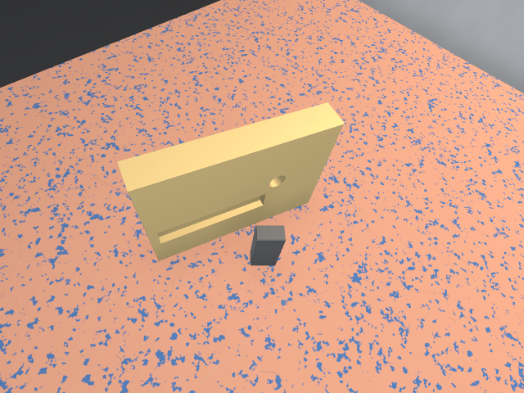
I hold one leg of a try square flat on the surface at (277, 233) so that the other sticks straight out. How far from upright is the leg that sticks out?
0°.
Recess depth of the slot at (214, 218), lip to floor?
7 mm.
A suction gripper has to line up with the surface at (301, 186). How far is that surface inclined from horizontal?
90°.
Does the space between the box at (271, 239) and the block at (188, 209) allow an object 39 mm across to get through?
No.
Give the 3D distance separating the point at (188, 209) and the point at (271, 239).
71 mm.
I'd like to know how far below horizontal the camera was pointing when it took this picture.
58°.
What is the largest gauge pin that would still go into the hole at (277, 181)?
16 mm.
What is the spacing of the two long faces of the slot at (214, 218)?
21 mm.
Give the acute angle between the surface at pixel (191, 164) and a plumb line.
90°.
